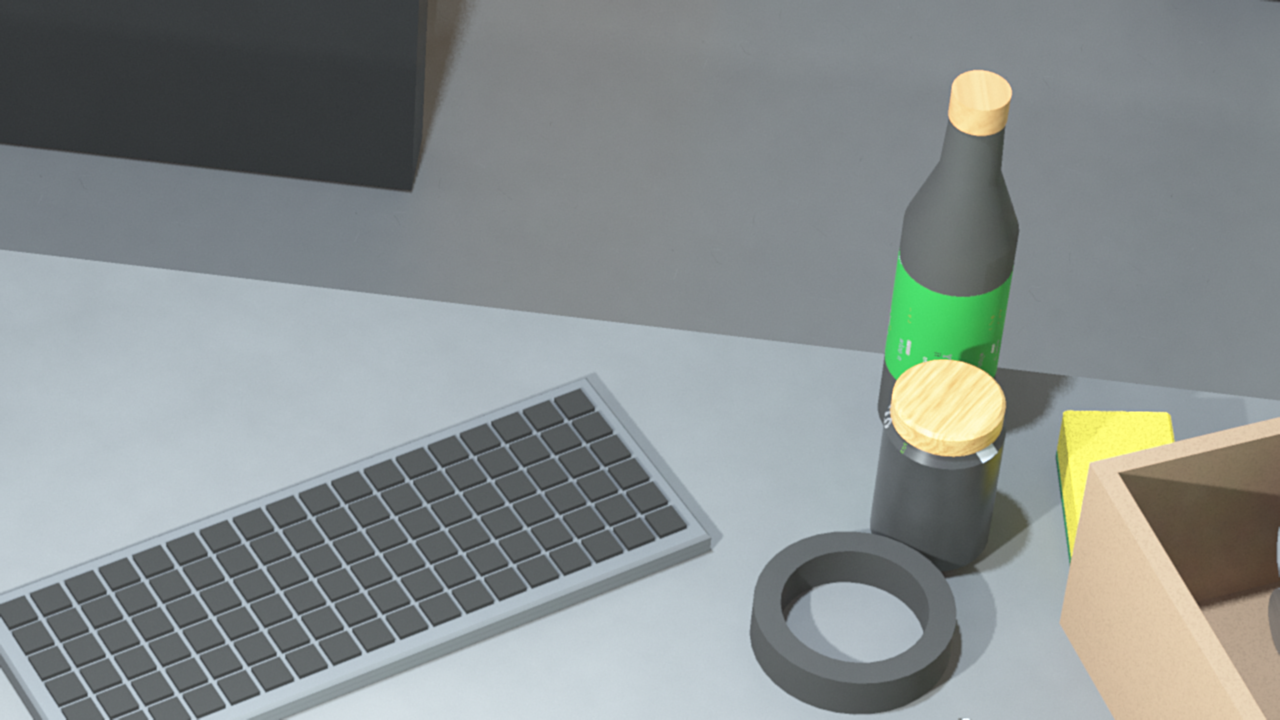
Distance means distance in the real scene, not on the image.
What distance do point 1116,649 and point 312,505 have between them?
419 millimetres

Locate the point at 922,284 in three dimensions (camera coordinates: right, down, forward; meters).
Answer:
(0.146, -0.039, 2.467)

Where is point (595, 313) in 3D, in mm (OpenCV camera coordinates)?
(-32, -34, 3482)

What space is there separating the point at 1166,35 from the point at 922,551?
1348 mm

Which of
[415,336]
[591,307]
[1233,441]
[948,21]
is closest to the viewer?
[1233,441]

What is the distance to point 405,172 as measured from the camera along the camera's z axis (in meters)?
3.544

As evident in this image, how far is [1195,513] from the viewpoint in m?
2.423

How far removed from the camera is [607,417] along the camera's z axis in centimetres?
252.9

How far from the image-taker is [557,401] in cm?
253.1

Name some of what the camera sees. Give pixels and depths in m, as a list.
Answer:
- bottle (956, 244): 2.444 m
- jar (940, 462): 2.422 m

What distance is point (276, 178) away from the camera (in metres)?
3.562

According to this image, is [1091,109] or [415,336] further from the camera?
[1091,109]

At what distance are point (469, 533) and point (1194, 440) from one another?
37.4 centimetres

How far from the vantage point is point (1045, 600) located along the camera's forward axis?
8.120 feet

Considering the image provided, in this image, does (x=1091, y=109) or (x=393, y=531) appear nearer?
(x=393, y=531)

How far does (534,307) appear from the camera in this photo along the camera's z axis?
3482mm

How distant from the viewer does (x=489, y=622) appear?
95.41 inches
